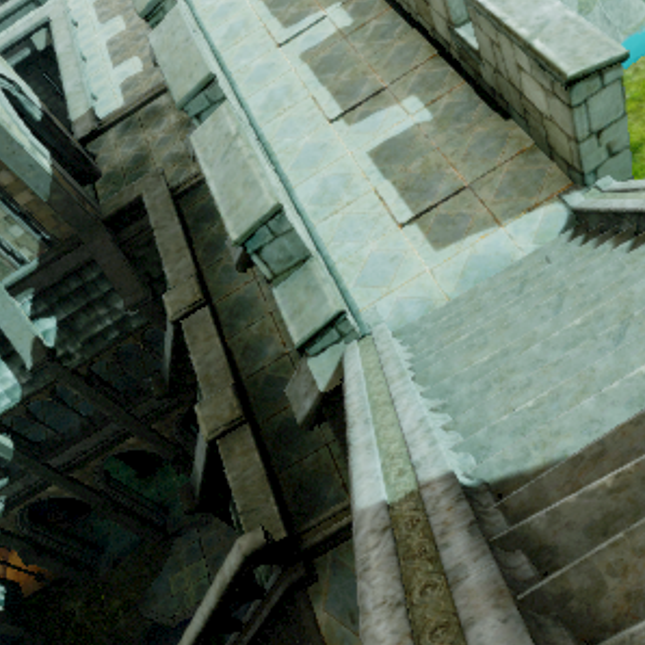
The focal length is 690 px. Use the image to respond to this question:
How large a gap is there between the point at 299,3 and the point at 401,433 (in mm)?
10365

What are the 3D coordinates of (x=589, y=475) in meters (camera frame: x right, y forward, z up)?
(1.15, 2.79, -0.66)

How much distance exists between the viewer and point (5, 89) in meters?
19.8

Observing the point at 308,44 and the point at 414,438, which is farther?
the point at 308,44

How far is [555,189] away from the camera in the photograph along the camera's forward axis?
7.60 m

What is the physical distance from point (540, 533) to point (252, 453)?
10431 mm

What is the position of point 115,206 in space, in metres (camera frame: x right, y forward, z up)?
(-5.31, 19.73, 2.86)

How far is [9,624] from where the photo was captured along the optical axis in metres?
25.7

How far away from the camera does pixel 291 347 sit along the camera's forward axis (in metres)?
14.8

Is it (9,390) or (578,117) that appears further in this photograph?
(9,390)

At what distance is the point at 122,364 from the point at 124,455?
7.61 metres

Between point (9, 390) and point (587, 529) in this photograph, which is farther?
point (9, 390)

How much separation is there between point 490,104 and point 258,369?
7.75 metres

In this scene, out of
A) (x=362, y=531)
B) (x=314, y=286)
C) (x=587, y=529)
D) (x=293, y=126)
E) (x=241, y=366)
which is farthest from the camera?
(x=241, y=366)

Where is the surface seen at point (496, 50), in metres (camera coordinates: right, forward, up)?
(1.93, 7.84, 2.86)

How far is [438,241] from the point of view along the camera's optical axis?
7937 millimetres

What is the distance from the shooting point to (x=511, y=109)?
8373 mm

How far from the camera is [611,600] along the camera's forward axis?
6.64 feet

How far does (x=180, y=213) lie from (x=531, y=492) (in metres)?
17.7

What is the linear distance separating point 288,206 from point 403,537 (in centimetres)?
576

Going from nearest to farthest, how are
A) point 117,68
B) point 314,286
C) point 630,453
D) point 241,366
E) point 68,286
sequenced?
point 630,453, point 314,286, point 241,366, point 68,286, point 117,68

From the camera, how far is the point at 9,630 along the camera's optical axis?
84.5 feet

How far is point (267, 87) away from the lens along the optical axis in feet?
37.6
